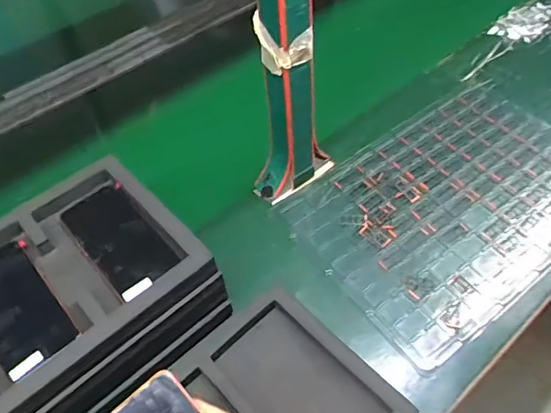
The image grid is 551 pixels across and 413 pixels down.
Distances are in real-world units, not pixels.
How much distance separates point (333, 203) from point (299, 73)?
205mm

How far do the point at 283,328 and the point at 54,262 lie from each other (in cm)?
27.1

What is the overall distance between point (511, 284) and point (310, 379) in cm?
28.8

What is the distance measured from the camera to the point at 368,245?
2.253 ft

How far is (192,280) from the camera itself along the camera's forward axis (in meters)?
0.56

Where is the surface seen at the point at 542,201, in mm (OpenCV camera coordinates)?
(382, -7, 714)

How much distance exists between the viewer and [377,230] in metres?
0.70

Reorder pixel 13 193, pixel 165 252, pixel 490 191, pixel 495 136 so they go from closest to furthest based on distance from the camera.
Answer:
pixel 165 252, pixel 490 191, pixel 495 136, pixel 13 193

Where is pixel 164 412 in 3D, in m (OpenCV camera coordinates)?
(-0.095, 0.176, 0.433)

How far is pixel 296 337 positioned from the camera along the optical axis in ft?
1.95

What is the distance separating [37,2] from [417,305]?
155.2 cm

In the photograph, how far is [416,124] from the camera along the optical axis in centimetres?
82.9

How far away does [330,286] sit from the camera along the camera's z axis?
0.66m

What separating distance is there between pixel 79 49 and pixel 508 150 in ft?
3.93

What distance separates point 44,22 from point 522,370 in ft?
5.71

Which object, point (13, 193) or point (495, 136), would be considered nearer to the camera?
point (495, 136)

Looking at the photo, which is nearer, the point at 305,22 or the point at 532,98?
the point at 305,22

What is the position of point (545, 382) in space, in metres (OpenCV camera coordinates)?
(0.683, 0.446, 1.267)

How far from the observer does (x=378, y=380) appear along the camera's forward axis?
21.50 inches

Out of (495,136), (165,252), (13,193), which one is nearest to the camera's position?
(165,252)

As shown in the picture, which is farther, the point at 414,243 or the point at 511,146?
the point at 511,146

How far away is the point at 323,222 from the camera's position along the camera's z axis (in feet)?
2.35

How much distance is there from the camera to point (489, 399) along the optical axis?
120.9 centimetres
